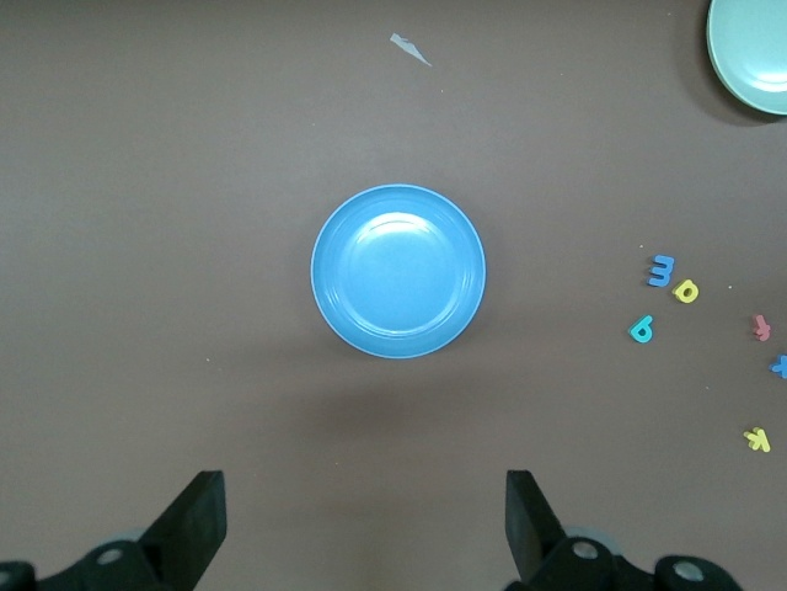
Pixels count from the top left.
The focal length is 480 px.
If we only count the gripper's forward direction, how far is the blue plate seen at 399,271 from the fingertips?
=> 0.400 meters from the fingertips.
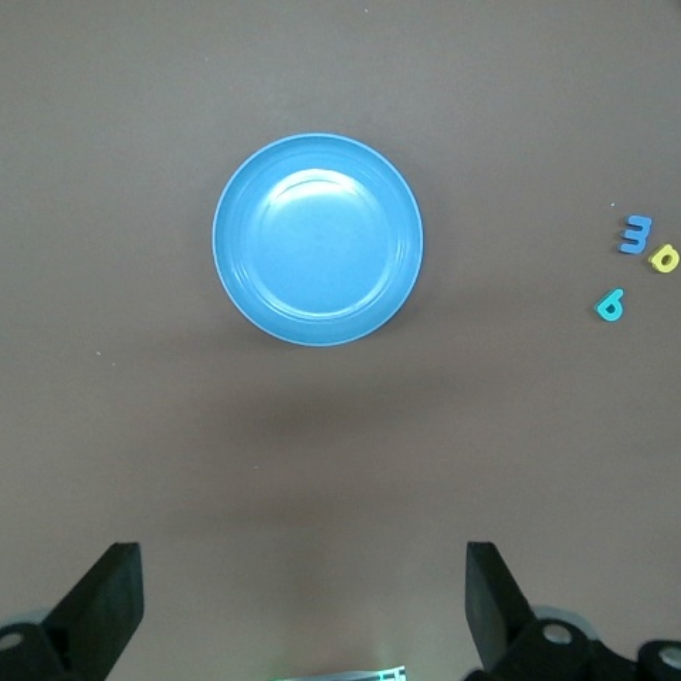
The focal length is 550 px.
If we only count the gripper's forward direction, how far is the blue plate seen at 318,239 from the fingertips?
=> 0.382 meters from the fingertips.
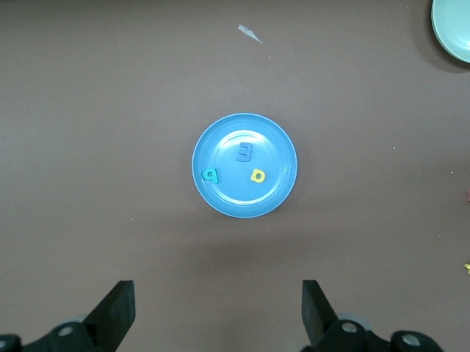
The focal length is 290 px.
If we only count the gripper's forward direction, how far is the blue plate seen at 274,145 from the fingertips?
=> 0.390 meters from the fingertips.
